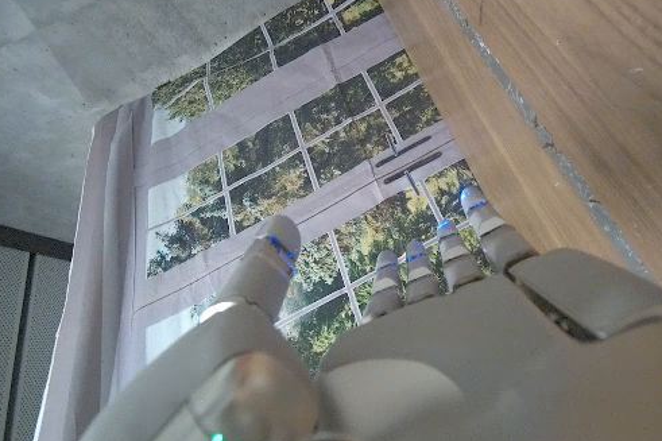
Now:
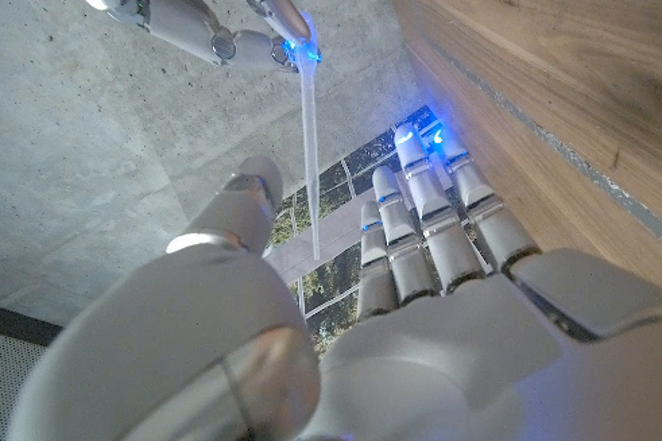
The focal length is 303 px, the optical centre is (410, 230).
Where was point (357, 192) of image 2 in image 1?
[279, 63]
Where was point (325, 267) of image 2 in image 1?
[246, 142]
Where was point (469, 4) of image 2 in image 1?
out of view
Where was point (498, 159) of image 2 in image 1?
[415, 30]
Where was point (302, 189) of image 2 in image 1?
[217, 58]
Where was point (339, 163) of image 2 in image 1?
[258, 29]
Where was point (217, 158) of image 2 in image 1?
[96, 2]
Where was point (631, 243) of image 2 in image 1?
[493, 100]
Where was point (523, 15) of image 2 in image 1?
out of view
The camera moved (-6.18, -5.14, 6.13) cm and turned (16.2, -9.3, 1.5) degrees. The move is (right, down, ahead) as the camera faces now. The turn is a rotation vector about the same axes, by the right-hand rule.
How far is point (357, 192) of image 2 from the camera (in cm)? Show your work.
In image 1: (279, 63)
Lens distortion: small, but non-square pixels can throw off triangulation
Depth by eye ≈ 87.2 cm
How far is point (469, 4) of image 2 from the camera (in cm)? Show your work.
In image 1: out of view, so can't triangulate
Depth by eye ≈ 38.9 cm
